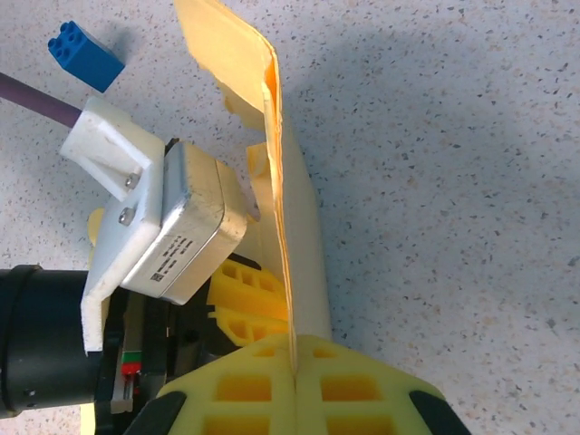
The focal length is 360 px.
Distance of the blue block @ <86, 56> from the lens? 282 millimetres.
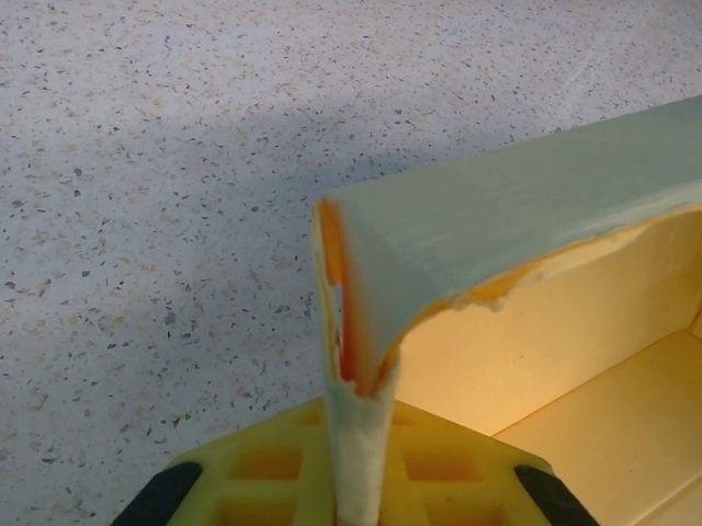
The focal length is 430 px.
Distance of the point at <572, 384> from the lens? 167 millimetres.
